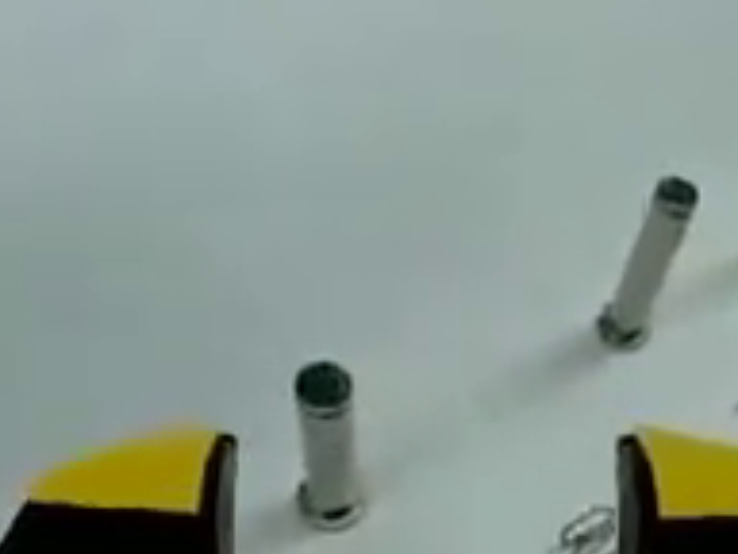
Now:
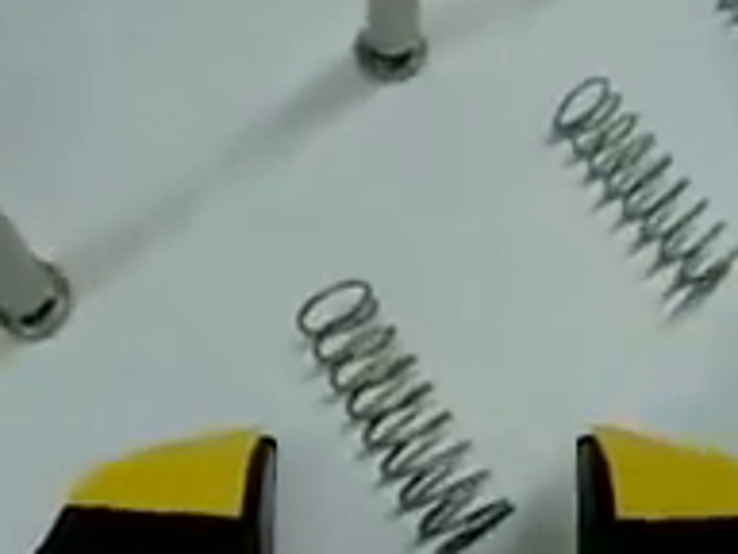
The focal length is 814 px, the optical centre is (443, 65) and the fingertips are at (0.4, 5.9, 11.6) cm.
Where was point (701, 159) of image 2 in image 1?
out of view
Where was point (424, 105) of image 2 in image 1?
[649, 373]
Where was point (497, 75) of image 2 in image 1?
[704, 351]
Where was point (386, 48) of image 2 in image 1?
[624, 325]
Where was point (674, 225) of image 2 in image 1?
out of view
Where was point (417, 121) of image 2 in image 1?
[644, 386]
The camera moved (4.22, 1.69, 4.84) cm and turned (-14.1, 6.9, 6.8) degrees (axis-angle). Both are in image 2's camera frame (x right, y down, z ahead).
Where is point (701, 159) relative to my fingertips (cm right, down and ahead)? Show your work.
Match in image 1: out of view, so can't triangulate
Depth by eye ≈ 18.2 cm
Right of the camera ≈ 6.0 cm
Down from the camera ≈ 2.2 cm
Offset = (right, down, depth) − fingertips = (6.0, 2.2, 18.2) − (0.4, 5.9, 11.6) = (5.6, -3.7, 6.6) cm
Would closing now pinch that exact spot? no
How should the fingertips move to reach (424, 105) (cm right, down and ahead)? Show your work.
Match in image 1: (649, 373)
Lens distortion: too large to triangulate
Depth by eye ≈ 18.6 cm
Right of the camera = (x − centre x) × depth ÷ focal length = (424 − 443) × 18.6 ÷ 814 = -0.4 cm
Down from the camera = (y − centre y) × depth ÷ focal length = (105 − 65) × 18.6 ÷ 814 = 0.9 cm
Offset = (right, down, depth) − fingertips = (-0.4, 0.9, 18.6) − (0.4, 5.9, 11.6) = (-0.8, -5.0, 7.0) cm
Would closing now pinch that exact spot? no
